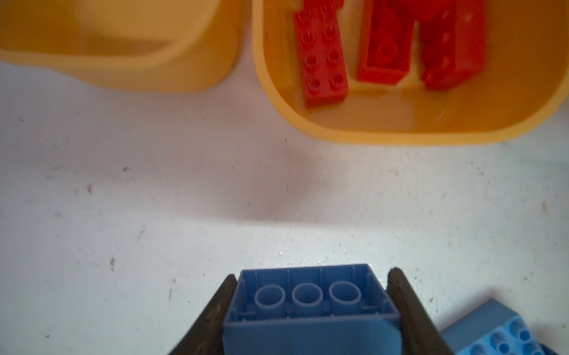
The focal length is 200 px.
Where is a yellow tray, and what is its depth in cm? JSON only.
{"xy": [506, 100], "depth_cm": 11.5}
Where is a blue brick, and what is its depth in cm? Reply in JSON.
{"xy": [285, 316], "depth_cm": 7.5}
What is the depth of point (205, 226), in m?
0.169
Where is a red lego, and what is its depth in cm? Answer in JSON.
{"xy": [319, 41], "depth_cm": 14.5}
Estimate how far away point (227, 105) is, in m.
0.170
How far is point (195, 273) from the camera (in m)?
0.169
